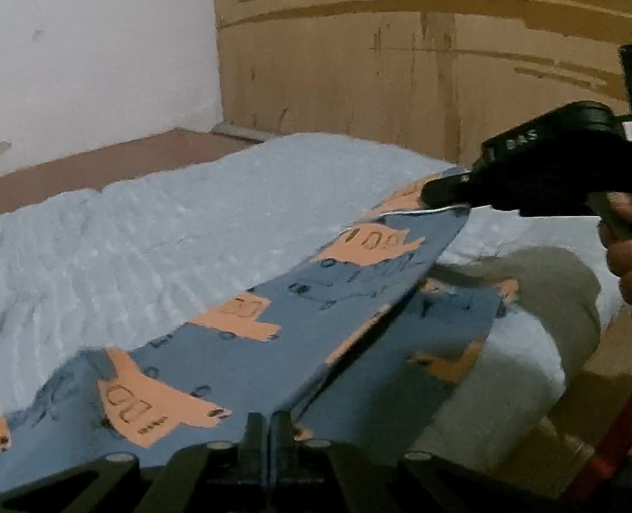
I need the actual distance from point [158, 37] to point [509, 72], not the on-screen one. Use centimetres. roughly 113.5cm
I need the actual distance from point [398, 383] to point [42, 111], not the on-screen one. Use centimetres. roughly 141.6cm
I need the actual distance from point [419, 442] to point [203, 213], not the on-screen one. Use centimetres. roughly 40.1cm
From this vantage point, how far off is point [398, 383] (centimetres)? roughly 23.8cm
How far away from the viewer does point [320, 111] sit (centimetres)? roughly 117.2cm
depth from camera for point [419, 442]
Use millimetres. roughly 200mm
